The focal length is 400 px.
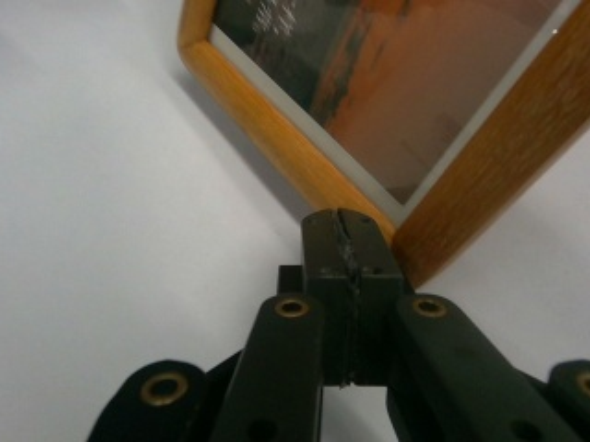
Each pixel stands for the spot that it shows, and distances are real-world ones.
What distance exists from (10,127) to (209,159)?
0.239 feet

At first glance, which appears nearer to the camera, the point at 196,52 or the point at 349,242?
the point at 349,242

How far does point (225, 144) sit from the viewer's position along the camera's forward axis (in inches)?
5.64

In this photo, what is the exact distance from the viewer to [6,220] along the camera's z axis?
12.6cm

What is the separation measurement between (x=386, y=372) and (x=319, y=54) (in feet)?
0.266

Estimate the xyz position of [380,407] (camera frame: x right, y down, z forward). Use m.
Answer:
(0.022, 0.047, 0.101)

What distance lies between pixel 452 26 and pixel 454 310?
57mm

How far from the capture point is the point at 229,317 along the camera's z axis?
0.369 ft

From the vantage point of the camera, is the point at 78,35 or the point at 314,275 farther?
the point at 78,35

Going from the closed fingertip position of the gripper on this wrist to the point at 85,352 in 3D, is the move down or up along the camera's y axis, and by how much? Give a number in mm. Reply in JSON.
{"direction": "down", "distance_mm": 29}

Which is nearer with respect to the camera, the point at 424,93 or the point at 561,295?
the point at 424,93

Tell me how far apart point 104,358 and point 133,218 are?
0.140 feet

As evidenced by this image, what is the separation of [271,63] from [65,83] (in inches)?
3.50

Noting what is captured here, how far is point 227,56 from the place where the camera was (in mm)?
133

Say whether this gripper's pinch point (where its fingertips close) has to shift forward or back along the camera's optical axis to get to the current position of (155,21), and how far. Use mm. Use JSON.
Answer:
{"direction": "forward", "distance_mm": 63}

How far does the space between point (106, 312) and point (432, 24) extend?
0.110 metres

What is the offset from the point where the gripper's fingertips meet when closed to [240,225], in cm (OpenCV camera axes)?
(-2.8, -0.5, 1.5)

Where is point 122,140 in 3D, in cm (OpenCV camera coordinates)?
(-6.1, -2.8, 14.3)

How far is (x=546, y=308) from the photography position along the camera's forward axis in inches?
4.49

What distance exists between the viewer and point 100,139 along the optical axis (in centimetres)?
14.3

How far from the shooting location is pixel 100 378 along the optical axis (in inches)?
4.10

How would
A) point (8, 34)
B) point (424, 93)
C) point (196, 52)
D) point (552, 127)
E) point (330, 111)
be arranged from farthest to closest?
point (8, 34) > point (196, 52) > point (330, 111) > point (424, 93) > point (552, 127)

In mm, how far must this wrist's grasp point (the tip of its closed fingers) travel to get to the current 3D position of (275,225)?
23

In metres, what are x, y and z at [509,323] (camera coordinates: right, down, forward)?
(0.061, 0.029, 0.112)

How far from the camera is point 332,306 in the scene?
0.071 meters

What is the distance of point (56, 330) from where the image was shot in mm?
110

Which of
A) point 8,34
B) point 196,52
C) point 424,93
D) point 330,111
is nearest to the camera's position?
point 424,93
